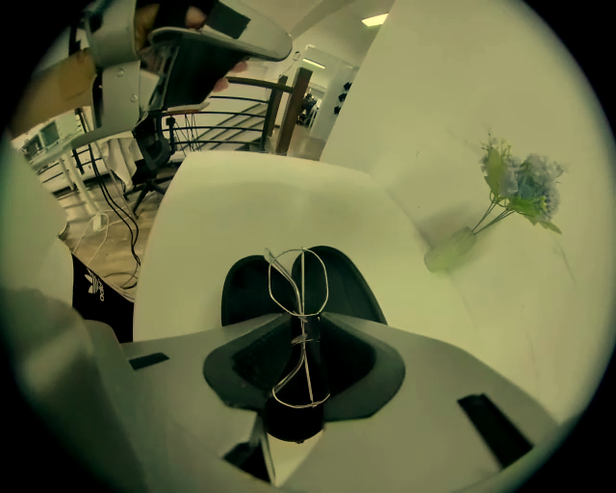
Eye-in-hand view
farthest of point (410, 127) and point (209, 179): point (410, 127)
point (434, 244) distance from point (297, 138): 323.5 cm
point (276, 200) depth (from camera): 24.8 cm
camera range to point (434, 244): 33.7 cm
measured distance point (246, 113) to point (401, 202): 228.9 cm
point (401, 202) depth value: 41.9 cm
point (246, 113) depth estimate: 150.3 cm
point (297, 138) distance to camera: 263.9 cm
